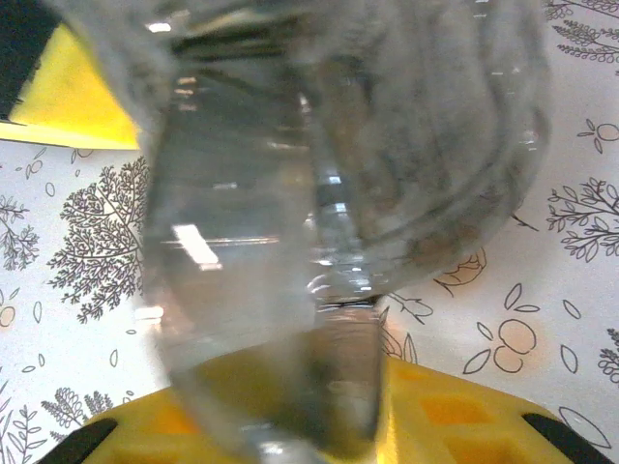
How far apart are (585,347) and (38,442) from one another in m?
0.162

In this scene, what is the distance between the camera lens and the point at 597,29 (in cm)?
11.7

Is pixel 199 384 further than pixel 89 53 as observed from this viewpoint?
No

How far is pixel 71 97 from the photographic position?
0.095 metres

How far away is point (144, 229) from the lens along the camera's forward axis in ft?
0.443

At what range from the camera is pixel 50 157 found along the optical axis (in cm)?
16.3

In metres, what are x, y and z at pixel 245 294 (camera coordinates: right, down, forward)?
(-0.021, 0.020, 0.120)

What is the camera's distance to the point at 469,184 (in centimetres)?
11.2

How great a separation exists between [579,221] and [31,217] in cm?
19.5

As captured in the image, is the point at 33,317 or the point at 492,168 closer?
the point at 492,168

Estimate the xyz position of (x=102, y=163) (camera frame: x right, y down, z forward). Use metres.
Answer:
(-0.086, -0.028, 0.153)

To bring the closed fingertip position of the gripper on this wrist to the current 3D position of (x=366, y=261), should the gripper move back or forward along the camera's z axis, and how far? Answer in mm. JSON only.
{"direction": "forward", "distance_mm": 19}

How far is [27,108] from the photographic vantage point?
8.9cm

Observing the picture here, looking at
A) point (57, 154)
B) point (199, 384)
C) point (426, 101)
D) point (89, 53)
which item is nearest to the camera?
point (199, 384)

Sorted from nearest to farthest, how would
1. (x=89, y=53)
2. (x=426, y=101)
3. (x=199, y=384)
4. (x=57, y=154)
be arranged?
(x=199, y=384), (x=89, y=53), (x=426, y=101), (x=57, y=154)

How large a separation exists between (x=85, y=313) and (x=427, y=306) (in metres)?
0.115

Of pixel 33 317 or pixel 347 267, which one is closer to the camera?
pixel 347 267

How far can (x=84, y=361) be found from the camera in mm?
125

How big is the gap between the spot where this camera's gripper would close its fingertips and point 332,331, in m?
0.018

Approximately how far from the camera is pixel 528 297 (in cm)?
9.7

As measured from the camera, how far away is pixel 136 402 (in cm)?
6.9

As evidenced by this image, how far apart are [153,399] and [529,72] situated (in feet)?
0.452

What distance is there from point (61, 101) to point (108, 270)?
0.207ft

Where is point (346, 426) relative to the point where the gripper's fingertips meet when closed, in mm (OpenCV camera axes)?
(8, 15, 4)

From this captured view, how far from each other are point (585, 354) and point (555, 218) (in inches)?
1.39

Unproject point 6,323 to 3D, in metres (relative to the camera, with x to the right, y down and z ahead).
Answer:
(-0.114, 0.034, 0.139)

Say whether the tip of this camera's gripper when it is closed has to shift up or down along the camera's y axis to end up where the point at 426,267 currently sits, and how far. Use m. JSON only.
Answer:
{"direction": "up", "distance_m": 0.025}
